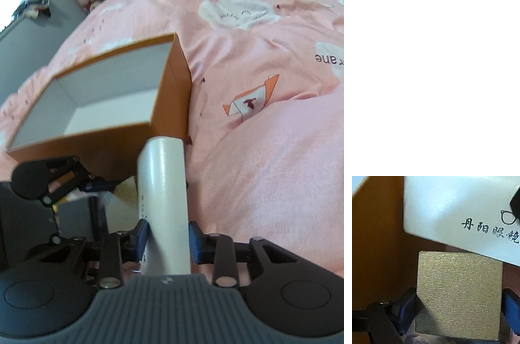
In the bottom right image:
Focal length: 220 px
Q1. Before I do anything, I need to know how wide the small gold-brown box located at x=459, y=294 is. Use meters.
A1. Close to 0.055 meters.

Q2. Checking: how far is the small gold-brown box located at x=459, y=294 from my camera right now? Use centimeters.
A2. The depth is 13.7 centimeters.

